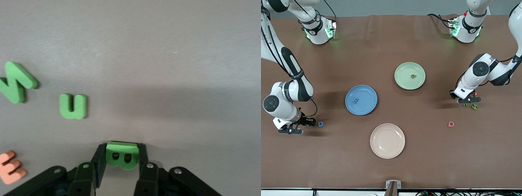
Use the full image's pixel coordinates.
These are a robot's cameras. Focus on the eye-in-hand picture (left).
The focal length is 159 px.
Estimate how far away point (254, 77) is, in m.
0.147
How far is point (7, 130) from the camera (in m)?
0.164
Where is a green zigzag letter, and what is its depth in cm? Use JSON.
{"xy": [16, 86], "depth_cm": 14.9}
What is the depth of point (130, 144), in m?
0.154
